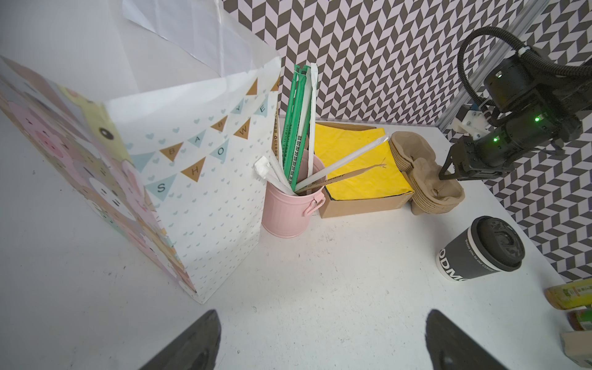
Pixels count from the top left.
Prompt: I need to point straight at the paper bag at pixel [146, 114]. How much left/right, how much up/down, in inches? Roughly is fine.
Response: 3 left and 3 up

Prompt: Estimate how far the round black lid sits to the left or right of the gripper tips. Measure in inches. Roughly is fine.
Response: 12 right

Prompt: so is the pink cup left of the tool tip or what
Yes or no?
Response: Yes.

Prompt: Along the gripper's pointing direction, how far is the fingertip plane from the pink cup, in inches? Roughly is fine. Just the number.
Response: 8

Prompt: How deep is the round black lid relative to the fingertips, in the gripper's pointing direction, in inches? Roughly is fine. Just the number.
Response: 8

